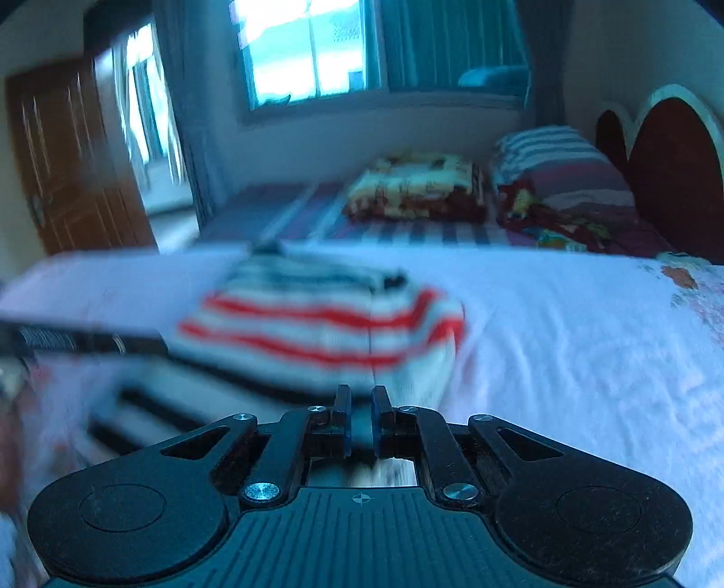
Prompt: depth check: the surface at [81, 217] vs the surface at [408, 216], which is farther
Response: The farther one is the surface at [81, 217].

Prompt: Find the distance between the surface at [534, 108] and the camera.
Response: Maybe 4.2 ft.

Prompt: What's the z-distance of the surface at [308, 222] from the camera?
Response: 4.2 ft, roughly.

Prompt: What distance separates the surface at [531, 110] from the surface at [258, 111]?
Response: ~4.8 ft

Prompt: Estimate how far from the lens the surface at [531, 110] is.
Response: Looks like 4.3 ft.

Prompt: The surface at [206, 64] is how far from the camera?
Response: I'd estimate 4.5 ft.

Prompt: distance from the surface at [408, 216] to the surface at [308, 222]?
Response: 1.3 ft

